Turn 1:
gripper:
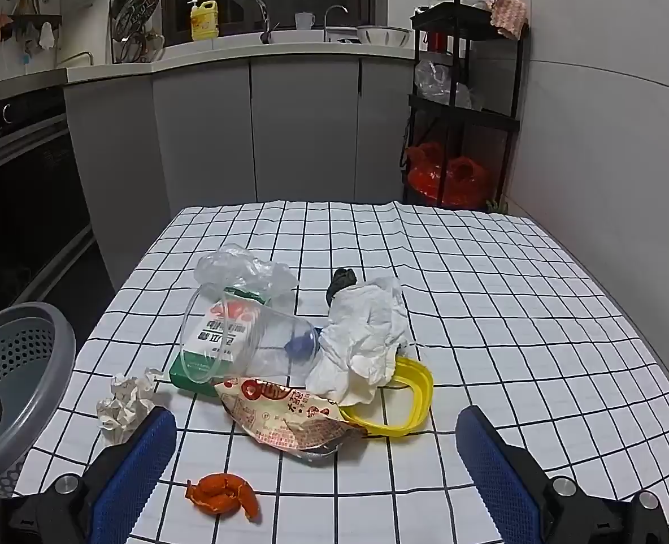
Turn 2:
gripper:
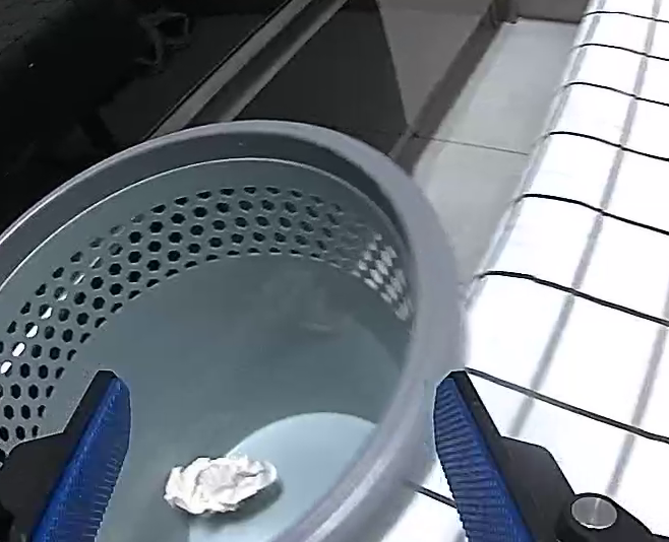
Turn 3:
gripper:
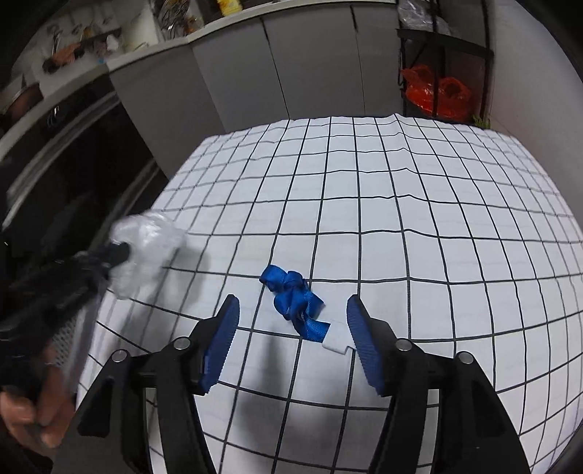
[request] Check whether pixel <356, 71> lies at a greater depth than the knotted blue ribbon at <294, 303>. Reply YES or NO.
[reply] YES
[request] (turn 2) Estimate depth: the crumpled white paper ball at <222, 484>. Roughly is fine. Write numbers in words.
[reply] seventeen inches
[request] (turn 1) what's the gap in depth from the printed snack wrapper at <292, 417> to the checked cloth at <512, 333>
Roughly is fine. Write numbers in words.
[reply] four inches
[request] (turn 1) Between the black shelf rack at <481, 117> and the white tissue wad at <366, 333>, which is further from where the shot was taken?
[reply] the black shelf rack
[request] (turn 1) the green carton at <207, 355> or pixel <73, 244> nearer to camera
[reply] the green carton at <207, 355>
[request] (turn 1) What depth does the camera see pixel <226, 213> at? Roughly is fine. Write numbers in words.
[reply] twenty-three inches
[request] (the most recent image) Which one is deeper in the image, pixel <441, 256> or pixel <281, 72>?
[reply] pixel <281, 72>
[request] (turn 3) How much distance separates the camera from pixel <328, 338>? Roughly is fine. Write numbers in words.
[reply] six inches
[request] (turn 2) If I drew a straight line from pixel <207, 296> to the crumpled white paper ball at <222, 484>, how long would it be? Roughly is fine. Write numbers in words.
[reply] six inches
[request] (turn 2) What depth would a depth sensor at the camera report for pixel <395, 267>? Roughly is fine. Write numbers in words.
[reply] eleven inches
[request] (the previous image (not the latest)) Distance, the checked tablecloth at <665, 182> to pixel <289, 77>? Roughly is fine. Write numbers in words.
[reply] seventeen inches
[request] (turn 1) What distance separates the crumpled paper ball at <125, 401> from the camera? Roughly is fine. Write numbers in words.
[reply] eight inches
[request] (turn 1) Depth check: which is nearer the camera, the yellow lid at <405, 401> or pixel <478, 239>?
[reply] the yellow lid at <405, 401>
